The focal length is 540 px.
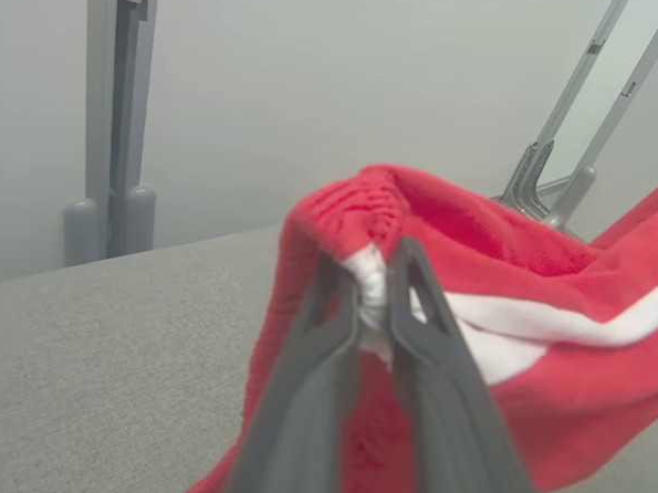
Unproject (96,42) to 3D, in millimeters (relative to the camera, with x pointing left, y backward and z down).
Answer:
(245, -586, -217)

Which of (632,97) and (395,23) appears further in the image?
(632,97)

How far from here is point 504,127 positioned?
1168 mm

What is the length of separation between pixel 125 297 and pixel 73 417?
0.11 metres

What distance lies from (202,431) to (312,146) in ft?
1.96

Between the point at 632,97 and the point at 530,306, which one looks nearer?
the point at 530,306

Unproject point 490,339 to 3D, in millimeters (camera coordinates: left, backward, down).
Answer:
(-36, -120, 21)

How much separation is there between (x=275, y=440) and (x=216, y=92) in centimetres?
69.6

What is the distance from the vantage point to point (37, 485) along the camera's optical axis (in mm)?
302

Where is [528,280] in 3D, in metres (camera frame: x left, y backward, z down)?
(-0.046, -0.124, 0.008)

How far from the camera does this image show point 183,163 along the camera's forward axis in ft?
2.50

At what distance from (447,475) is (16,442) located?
0.33 meters

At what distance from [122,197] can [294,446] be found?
0.73 meters

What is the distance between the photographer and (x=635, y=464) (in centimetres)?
41.2

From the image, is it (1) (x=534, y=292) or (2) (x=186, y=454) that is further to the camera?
(2) (x=186, y=454)

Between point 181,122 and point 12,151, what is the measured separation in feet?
0.63

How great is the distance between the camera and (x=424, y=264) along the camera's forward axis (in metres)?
0.09

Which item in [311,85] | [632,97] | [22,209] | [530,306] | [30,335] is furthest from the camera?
[632,97]

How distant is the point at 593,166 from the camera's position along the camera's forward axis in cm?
119.5

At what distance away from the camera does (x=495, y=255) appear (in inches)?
5.04

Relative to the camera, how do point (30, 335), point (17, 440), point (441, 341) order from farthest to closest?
point (30, 335)
point (17, 440)
point (441, 341)

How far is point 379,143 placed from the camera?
0.96 metres

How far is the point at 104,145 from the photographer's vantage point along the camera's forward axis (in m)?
0.68
